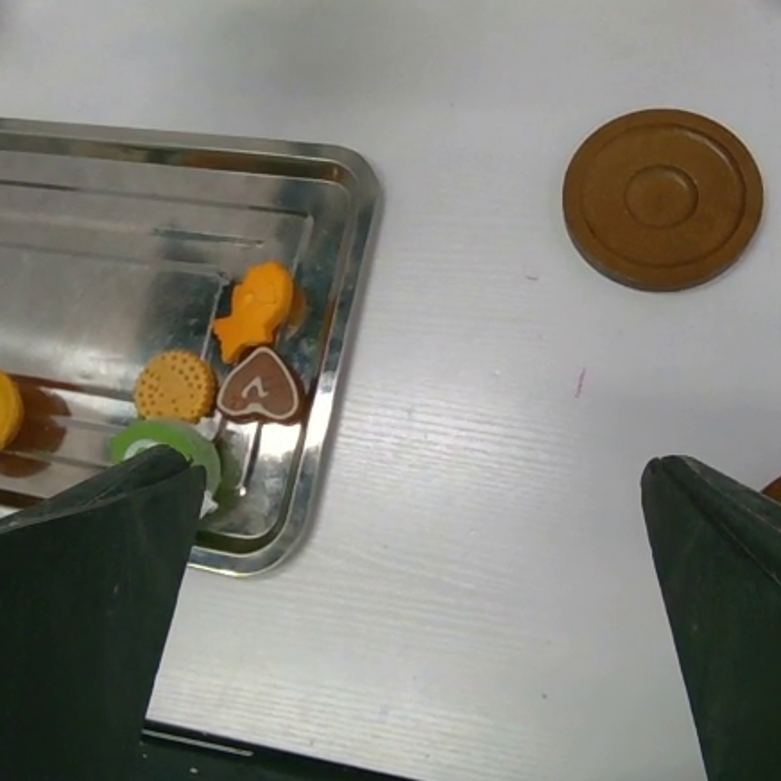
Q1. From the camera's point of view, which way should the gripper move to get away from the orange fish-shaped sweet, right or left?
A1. right

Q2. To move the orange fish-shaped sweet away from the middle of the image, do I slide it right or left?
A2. left

